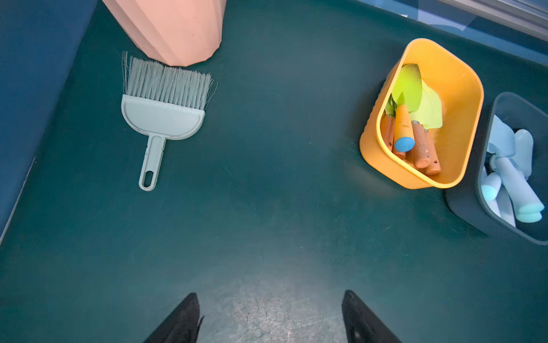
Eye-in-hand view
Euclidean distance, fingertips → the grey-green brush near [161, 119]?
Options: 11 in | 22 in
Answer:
11 in
